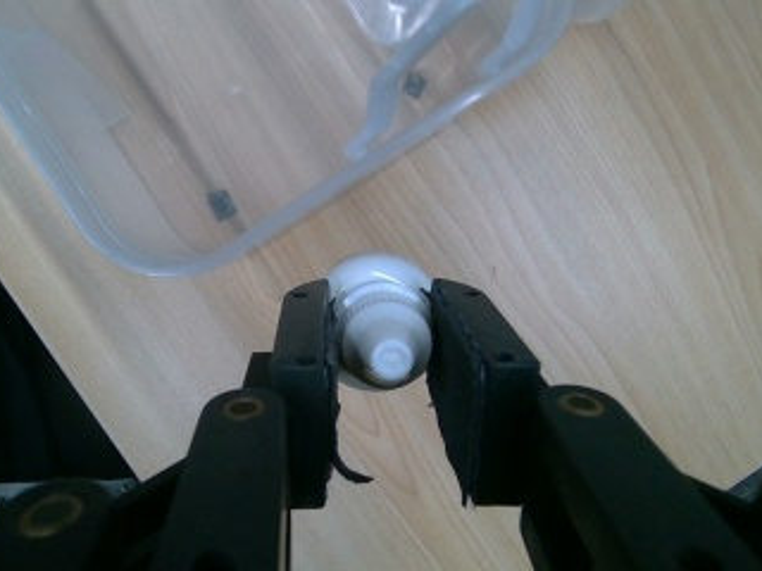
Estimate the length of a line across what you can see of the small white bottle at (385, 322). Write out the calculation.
Actual size ≈ 1.7 cm
Edges: (339, 322), (429, 322)
Apparent size = 429 - 339 = 90 px
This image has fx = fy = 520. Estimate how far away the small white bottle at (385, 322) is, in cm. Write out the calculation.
Depth = focal length · actual size / apparent size = 520 · 1.7 / 90 = 9.8 cm
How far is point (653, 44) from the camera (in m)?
0.280
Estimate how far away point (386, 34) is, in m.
0.271
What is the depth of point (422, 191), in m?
0.276
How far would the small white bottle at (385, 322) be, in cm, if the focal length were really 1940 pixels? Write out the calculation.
Depth = focal length · actual size / apparent size = 1940 · 1.7 / 90 = 36.6 cm
